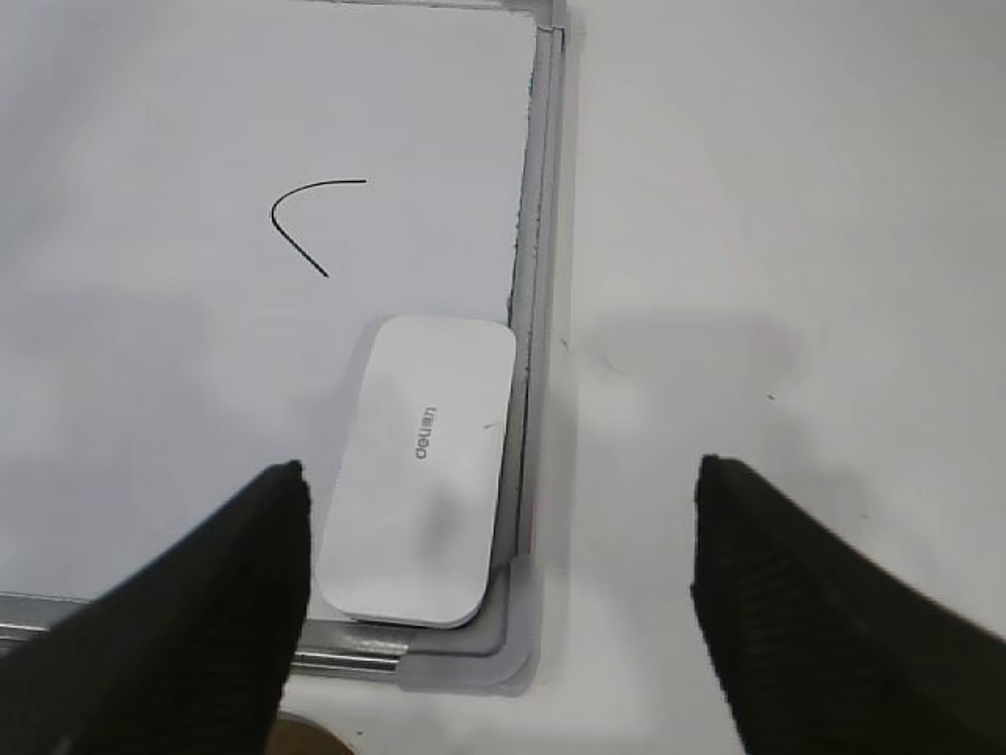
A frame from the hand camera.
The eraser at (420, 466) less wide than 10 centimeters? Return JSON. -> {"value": true}
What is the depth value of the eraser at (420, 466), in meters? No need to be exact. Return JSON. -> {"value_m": 0.29}
